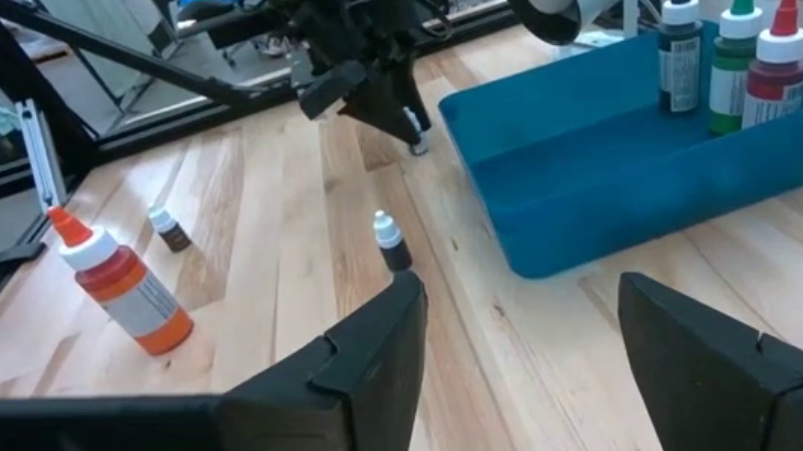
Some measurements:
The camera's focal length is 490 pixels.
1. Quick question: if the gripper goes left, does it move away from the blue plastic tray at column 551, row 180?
yes
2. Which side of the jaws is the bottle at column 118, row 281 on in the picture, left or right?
left
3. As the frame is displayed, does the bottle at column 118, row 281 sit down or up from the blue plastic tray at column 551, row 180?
down
